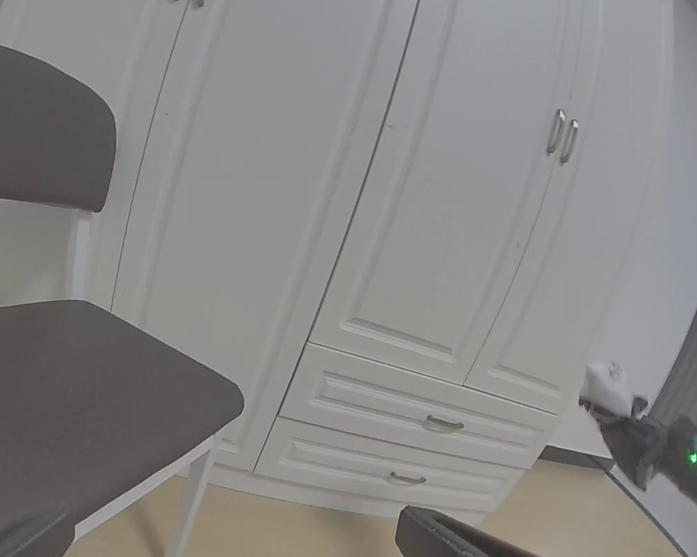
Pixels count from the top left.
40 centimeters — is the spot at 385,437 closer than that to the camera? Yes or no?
no
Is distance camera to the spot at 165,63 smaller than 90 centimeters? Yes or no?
yes
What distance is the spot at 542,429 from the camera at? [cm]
95.4
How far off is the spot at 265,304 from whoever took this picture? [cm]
68.3
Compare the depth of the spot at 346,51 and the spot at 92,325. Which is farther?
spot at 346,51
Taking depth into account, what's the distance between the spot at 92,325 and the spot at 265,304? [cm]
33.0
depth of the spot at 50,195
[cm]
40.5
